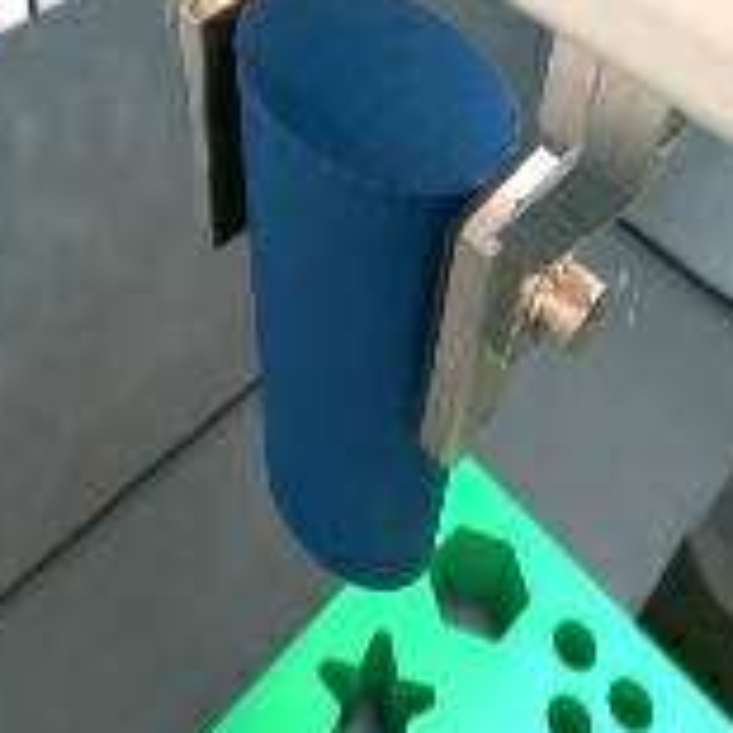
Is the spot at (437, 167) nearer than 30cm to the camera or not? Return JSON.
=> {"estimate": true}
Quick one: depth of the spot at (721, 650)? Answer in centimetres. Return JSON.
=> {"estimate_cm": 37.9}
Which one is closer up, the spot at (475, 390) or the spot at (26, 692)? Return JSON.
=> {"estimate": "spot at (475, 390)"}
